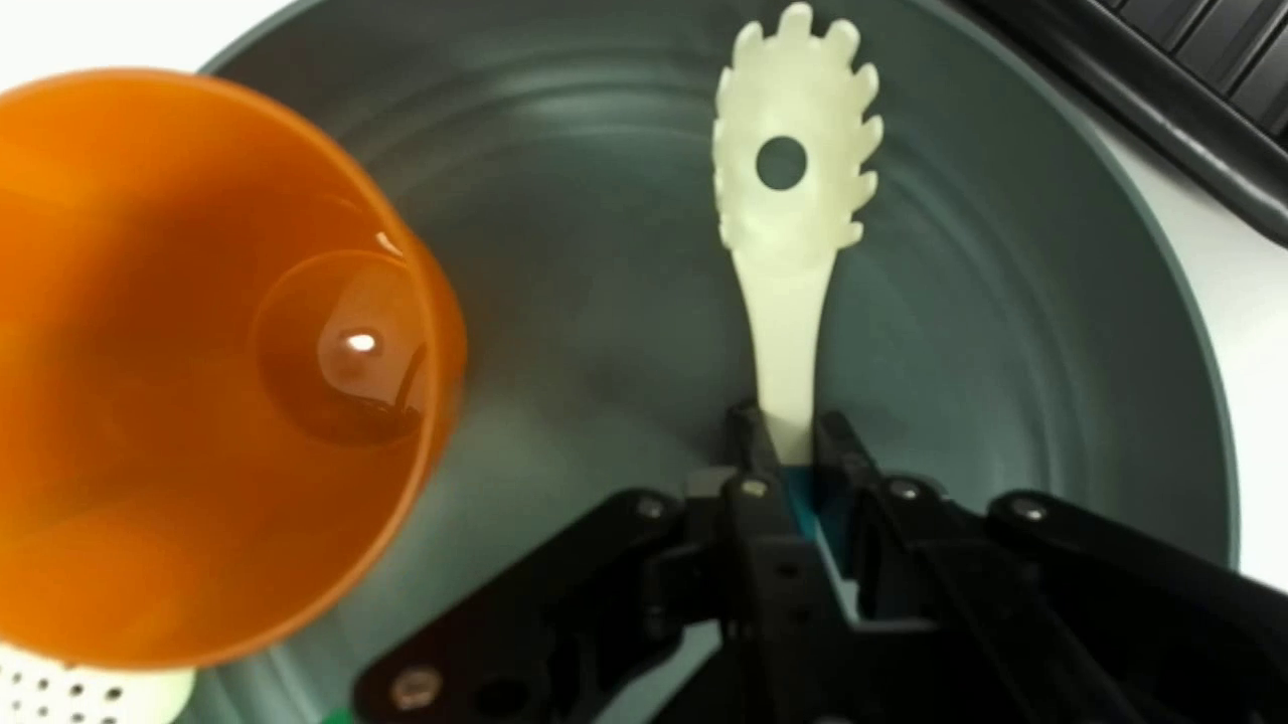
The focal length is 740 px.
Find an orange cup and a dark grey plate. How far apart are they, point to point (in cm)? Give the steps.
Orange cup: pixel (234, 330), depth: about 16.4 cm
Dark grey plate: pixel (1017, 373), depth: about 16.8 cm
Difference in the image plane: about 17.6 cm
Depth difference = 16.8 - 16.4 = 0.4 cm
Straight-line distance = sqrt(difference in the image plane^2 + depth difference^2) = sqrt(17.6^2 + 0.4^2) = 17.6 cm
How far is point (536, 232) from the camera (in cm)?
17.6
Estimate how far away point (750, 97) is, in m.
0.161
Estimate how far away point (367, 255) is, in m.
0.172
